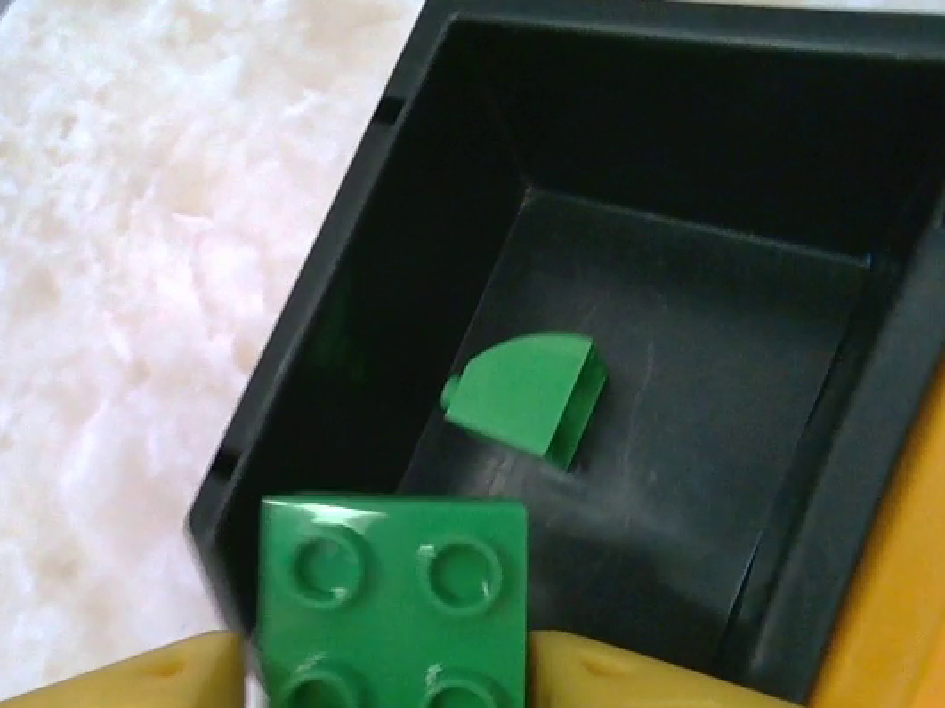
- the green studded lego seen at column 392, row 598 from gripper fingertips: 0.018m
